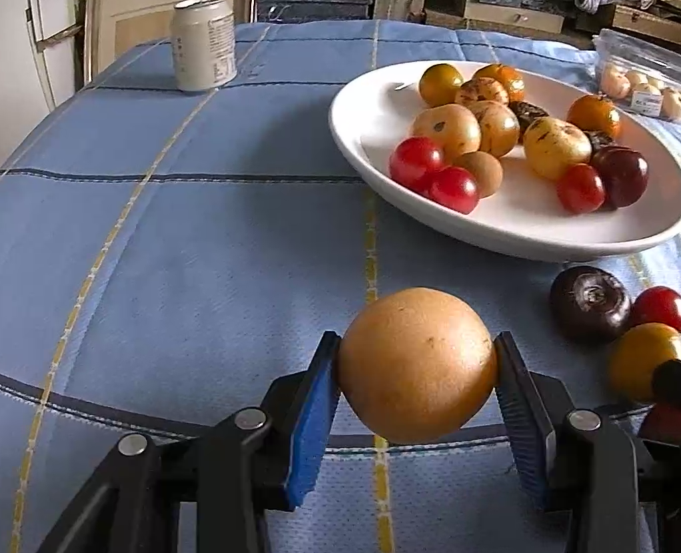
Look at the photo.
point (311, 330) vs point (352, 453) closest	Point (352, 453)
point (411, 358) depth from viewpoint	0.100 meters
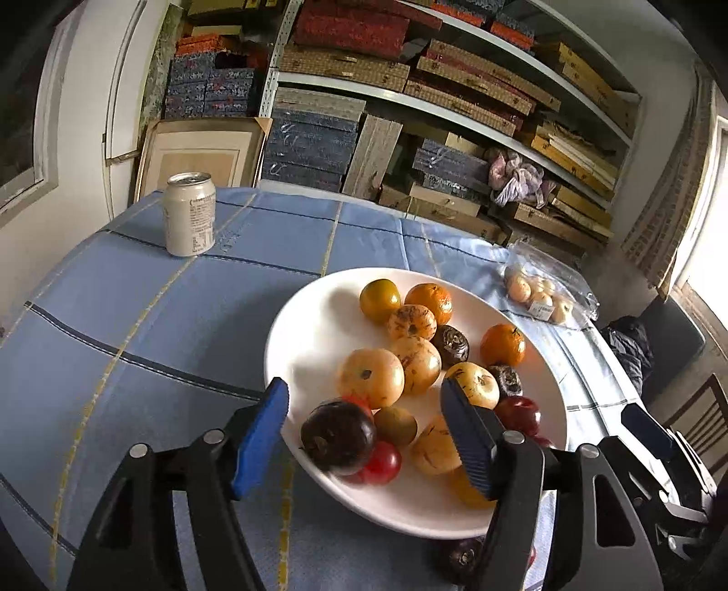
point (284, 269) vs point (520, 169) closest	Point (284, 269)
point (575, 197) depth from viewpoint	1.048 meters
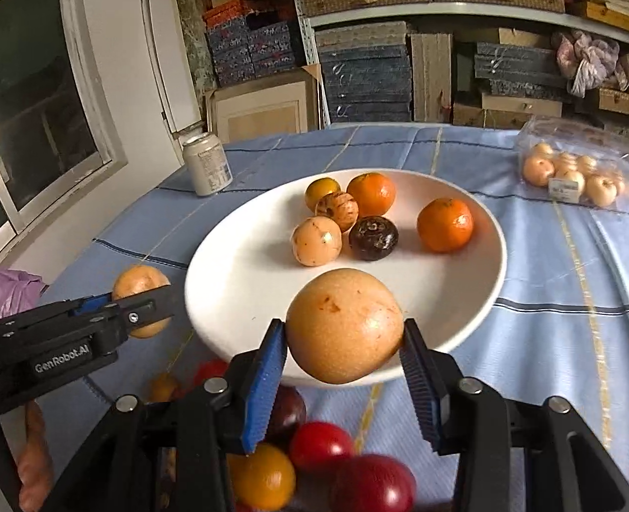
point (337, 108) vs point (264, 199) closest	Point (264, 199)
point (290, 199) depth from viewpoint	0.336 meters
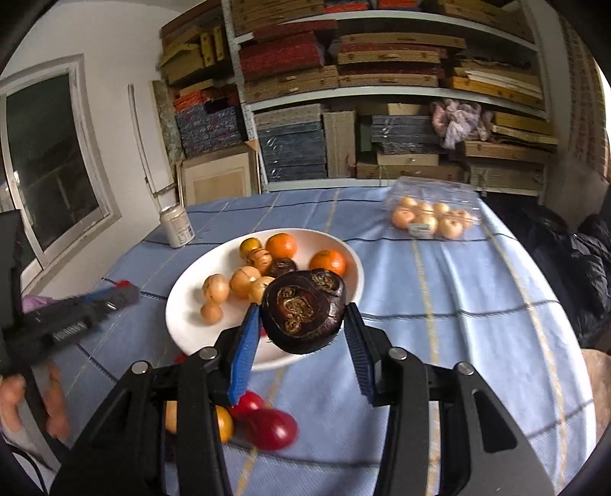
point (282, 91) vs point (189, 316) closest	Point (189, 316)
point (288, 127) depth from viewpoint	1.208 meters
